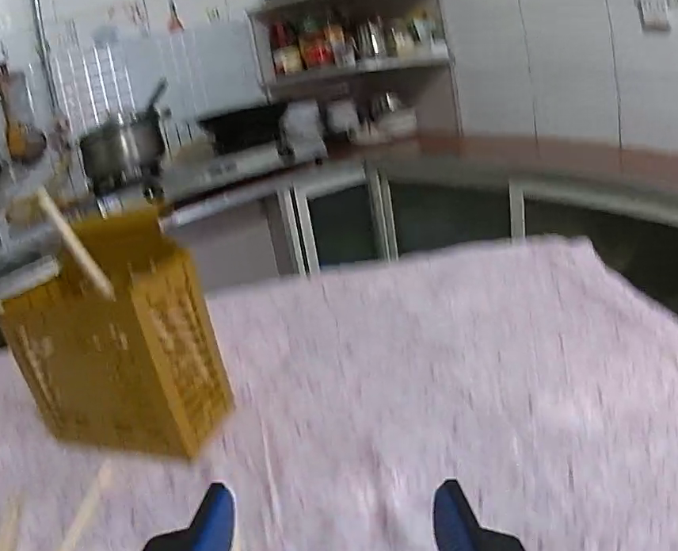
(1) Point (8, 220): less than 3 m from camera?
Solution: Yep.
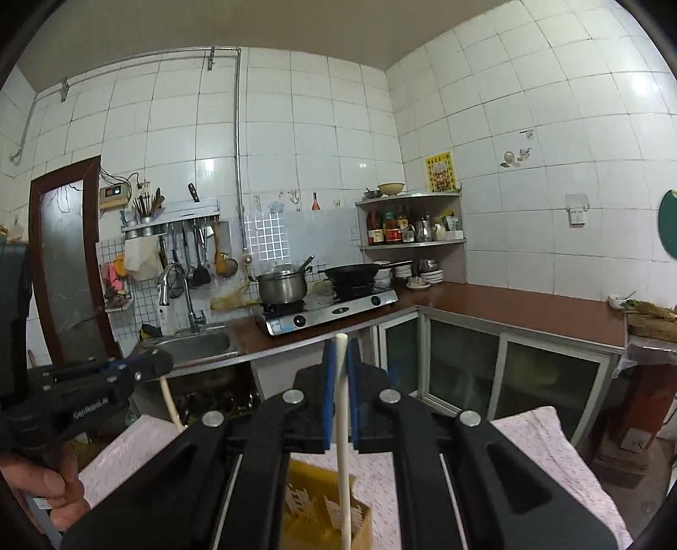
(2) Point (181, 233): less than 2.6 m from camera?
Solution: Yep.
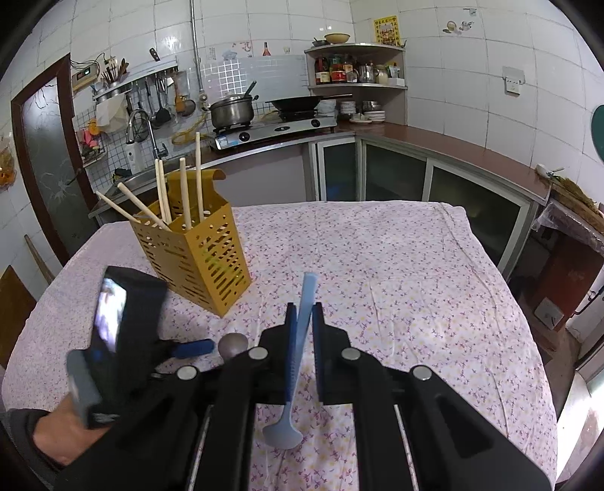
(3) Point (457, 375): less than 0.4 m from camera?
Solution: Yep.
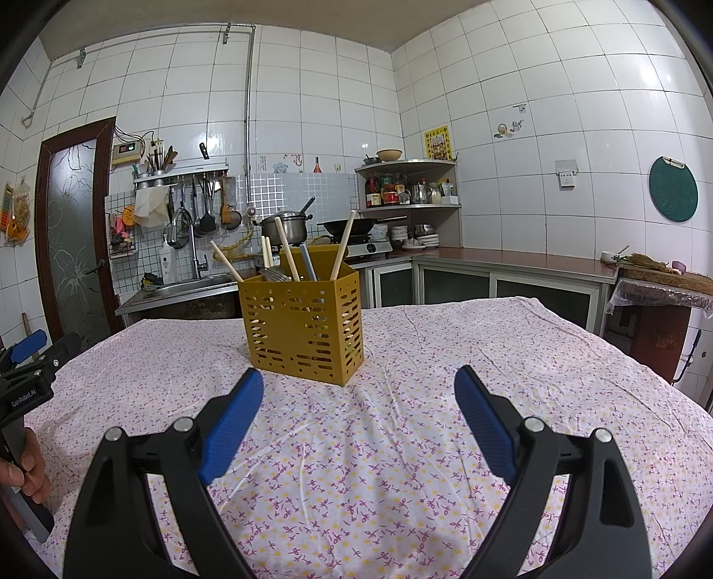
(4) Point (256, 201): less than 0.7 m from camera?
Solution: Nope.
